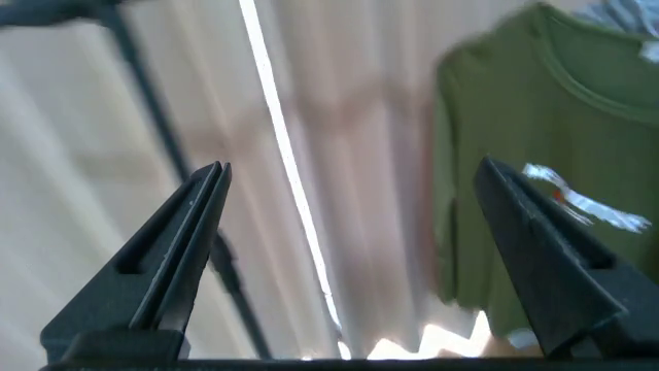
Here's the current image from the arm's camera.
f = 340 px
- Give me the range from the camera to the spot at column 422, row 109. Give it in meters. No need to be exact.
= 0.58
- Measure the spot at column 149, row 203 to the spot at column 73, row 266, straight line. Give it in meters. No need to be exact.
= 0.26
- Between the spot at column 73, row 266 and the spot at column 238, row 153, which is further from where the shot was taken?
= spot at column 73, row 266
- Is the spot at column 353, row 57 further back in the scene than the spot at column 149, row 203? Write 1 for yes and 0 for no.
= 0
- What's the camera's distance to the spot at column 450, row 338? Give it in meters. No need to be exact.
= 0.93
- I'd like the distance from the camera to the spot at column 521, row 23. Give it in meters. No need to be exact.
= 0.34
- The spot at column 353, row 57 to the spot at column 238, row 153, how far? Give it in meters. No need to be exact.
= 0.25
